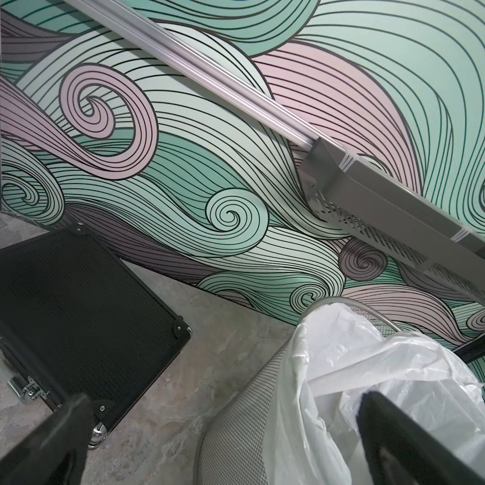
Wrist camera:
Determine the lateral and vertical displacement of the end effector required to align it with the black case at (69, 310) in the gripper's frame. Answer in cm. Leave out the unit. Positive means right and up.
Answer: -23.1, -17.2
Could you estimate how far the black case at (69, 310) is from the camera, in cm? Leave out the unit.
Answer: 40.4
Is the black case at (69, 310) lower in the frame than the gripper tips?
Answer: no
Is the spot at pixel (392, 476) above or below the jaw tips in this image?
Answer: below
